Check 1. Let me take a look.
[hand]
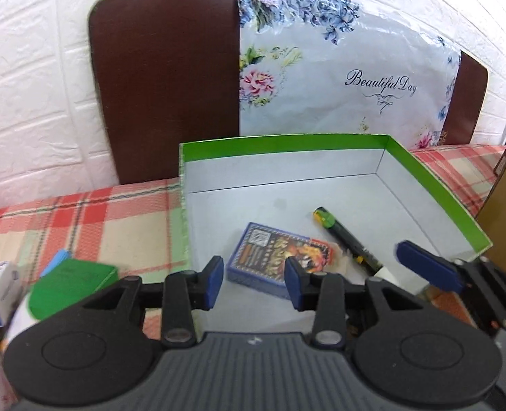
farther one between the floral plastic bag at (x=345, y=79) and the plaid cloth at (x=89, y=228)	the floral plastic bag
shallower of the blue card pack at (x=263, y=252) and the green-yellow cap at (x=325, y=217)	the blue card pack
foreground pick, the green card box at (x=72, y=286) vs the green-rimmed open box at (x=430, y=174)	the green card box
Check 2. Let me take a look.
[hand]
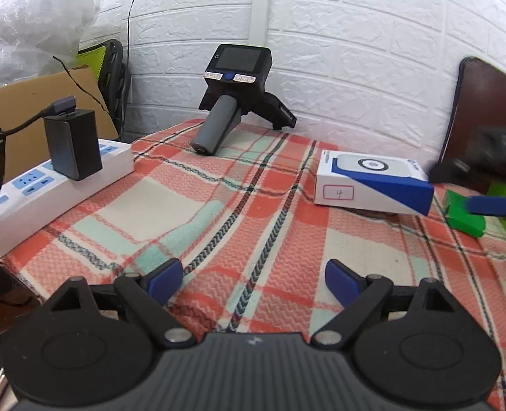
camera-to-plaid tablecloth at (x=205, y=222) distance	20.3 centimeters
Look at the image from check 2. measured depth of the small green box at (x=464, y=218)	22.2 centimeters
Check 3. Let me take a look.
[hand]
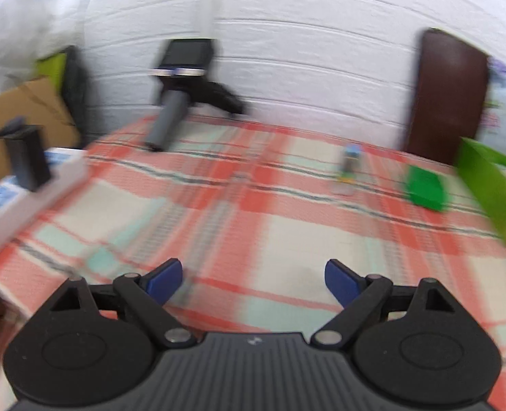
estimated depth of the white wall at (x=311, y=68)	38.6 centimeters
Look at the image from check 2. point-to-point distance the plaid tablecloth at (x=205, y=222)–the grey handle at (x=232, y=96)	21.0 centimeters
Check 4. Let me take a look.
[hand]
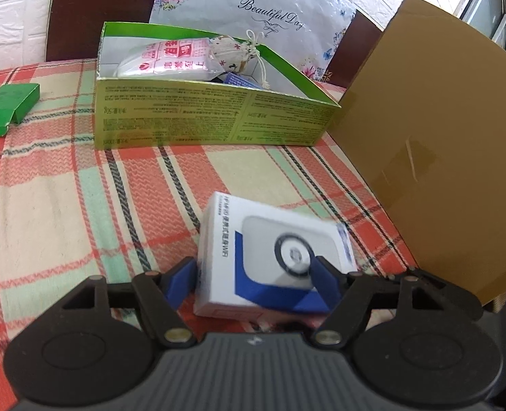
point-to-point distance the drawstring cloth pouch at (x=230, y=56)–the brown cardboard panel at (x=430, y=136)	27.0 centimeters
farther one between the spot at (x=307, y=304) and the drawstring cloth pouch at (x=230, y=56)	the drawstring cloth pouch at (x=230, y=56)
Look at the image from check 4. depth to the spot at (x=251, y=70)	33.9 centimeters
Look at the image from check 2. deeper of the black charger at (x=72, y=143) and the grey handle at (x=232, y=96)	the grey handle
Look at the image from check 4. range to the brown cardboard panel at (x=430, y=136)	24.2 centimeters
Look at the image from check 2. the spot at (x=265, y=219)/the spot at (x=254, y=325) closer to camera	the spot at (x=254, y=325)
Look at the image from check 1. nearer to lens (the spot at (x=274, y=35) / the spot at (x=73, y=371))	the spot at (x=73, y=371)
